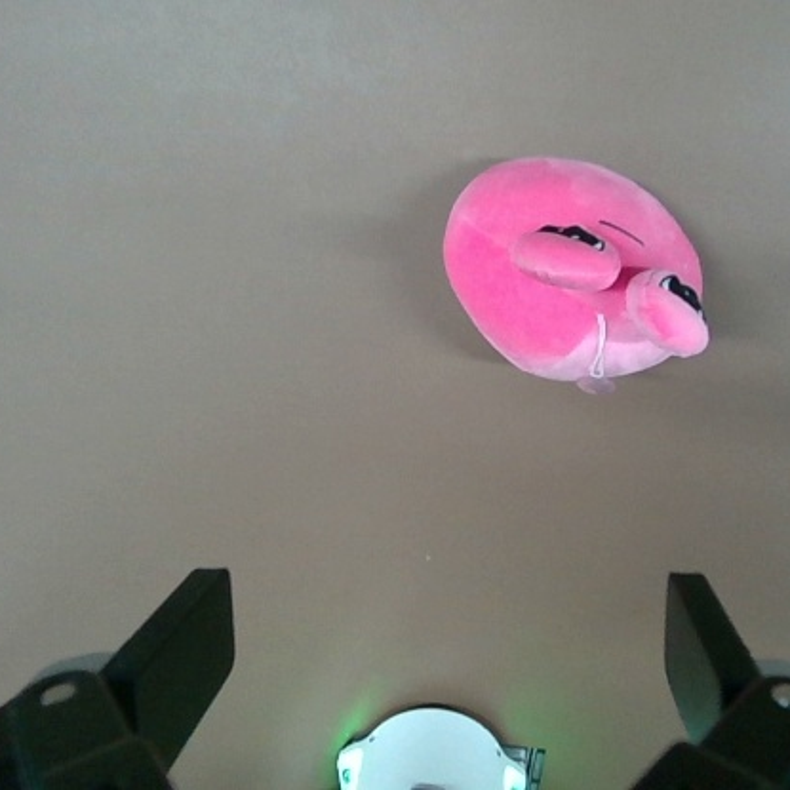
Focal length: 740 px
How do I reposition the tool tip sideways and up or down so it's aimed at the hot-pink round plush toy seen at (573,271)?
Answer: Right: 0.052 metres, up: 0.079 metres
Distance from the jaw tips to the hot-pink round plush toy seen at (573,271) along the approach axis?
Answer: 0.246 metres
